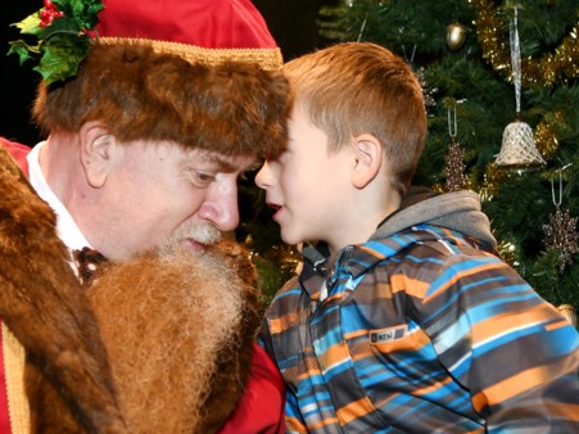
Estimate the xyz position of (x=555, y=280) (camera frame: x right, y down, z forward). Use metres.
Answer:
(0.71, 0.17, 2.84)

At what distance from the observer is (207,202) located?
188cm

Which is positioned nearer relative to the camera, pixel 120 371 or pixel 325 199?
pixel 120 371

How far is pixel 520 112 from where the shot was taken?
112 inches

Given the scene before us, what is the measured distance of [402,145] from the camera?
229 cm

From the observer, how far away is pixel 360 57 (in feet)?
7.59

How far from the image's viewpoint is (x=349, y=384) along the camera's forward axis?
6.66 ft

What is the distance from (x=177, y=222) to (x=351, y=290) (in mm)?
434

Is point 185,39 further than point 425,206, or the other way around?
point 425,206

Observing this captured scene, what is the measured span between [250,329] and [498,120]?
130 centimetres

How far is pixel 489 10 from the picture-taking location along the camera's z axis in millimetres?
2937

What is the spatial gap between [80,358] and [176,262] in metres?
0.32

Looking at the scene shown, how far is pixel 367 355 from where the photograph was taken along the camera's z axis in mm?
2017

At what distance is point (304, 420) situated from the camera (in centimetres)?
214

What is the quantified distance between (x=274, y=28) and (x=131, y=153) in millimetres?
2434

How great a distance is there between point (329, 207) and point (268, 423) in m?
0.49

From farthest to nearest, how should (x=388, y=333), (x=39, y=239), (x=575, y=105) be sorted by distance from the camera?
1. (x=575, y=105)
2. (x=388, y=333)
3. (x=39, y=239)

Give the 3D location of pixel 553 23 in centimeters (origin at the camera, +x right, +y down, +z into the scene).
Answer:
(71, -51, 286)

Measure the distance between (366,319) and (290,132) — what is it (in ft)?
1.53

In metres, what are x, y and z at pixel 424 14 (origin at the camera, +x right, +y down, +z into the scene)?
(0.38, -0.57, 3.00)

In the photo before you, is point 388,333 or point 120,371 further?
point 388,333

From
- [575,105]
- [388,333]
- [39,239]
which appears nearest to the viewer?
[39,239]

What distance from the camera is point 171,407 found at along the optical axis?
1610 millimetres
